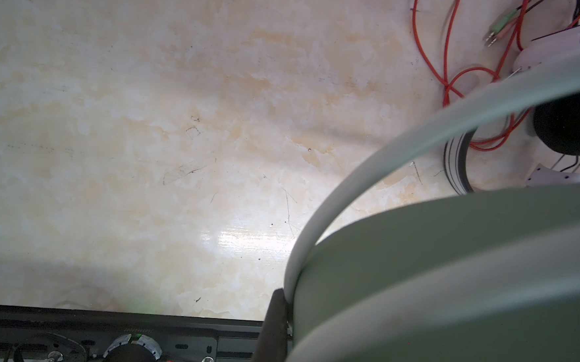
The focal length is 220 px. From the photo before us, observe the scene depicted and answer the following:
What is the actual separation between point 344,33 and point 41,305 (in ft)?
1.586

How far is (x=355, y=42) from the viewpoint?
0.882 feet

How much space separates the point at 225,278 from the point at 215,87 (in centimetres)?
22.8

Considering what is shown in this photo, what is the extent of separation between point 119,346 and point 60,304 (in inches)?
3.55

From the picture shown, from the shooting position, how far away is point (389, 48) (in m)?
0.275

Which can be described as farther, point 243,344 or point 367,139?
point 243,344

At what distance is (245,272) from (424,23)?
1.246 feet

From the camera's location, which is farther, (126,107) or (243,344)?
(243,344)

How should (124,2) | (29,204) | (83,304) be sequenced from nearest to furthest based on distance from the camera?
1. (124,2)
2. (29,204)
3. (83,304)

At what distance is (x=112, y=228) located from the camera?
27.0 cm

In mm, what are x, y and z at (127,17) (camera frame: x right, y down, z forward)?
(-177, -167, 236)

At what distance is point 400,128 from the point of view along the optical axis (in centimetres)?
29.3

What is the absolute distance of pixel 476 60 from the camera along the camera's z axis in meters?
0.291

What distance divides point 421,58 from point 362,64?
0.080 meters

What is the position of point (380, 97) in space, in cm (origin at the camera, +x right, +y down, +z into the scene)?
(11.8, -10.1, 28.3)

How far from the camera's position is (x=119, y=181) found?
26.2 centimetres

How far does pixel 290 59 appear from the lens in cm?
26.3

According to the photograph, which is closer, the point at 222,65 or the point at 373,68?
the point at 222,65

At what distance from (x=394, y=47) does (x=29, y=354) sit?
0.570 m

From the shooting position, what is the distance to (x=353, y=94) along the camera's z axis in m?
0.279

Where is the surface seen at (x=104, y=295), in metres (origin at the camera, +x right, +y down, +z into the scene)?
(-0.233, 0.134, 0.282)

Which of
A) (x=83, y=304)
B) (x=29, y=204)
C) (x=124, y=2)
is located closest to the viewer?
(x=124, y=2)

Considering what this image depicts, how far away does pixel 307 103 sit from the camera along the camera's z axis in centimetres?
27.4
